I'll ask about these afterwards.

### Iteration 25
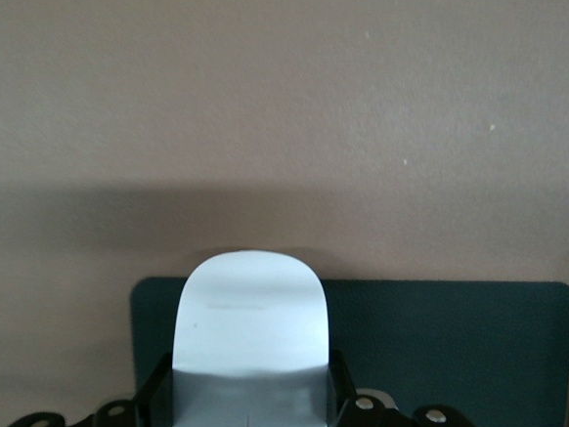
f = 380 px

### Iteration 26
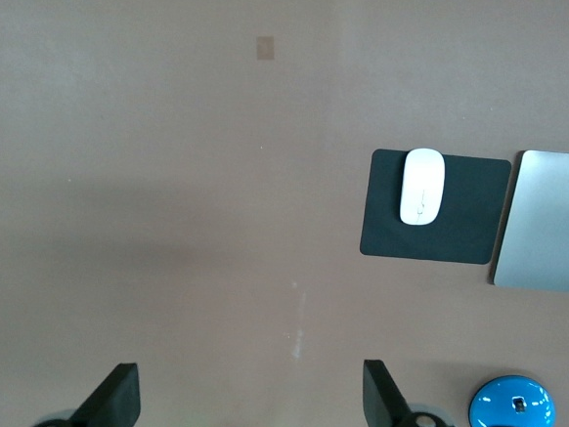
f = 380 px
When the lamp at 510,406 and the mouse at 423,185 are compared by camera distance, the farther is the lamp.
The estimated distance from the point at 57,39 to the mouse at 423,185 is 55.2 centimetres.
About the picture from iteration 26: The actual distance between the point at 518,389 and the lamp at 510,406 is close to 3.3 centimetres.
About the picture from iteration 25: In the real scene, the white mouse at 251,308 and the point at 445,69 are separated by 12.9 centimetres, point to point.
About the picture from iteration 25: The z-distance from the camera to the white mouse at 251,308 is 14.4 centimetres.
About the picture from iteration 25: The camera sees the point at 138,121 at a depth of 16.7 centimetres.
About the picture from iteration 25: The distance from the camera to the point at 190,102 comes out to 16.6 centimetres.
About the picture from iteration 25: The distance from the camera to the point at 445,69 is 16.5 centimetres.
